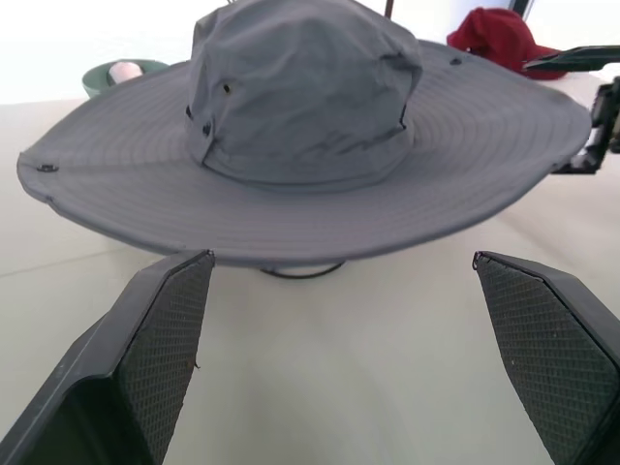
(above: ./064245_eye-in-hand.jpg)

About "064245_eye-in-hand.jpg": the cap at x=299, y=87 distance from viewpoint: 21.4 cm
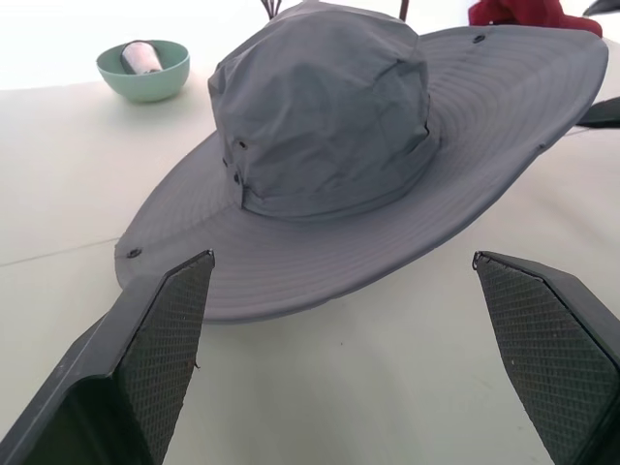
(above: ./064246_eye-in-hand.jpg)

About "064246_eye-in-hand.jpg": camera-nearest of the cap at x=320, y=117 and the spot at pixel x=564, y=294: the spot at pixel x=564, y=294
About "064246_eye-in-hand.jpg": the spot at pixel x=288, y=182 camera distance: 24.5 cm
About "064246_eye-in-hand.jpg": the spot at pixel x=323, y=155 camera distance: 22.8 cm
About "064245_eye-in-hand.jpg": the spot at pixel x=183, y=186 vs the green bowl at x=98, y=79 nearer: the spot at pixel x=183, y=186
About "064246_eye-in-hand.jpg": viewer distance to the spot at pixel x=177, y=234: 26.6 cm
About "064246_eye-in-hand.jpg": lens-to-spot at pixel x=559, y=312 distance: 7.0 cm
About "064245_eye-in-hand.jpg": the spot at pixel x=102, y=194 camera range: 18.2 cm
